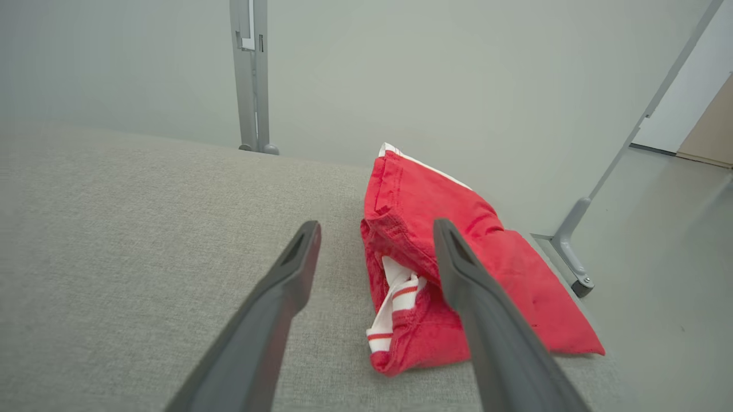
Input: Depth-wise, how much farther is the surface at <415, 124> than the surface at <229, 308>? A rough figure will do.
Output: 52 cm
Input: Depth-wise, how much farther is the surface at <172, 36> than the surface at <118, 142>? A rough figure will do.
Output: 23 cm
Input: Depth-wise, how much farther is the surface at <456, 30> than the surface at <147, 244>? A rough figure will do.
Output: 37 cm
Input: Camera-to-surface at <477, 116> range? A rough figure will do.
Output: 71 cm
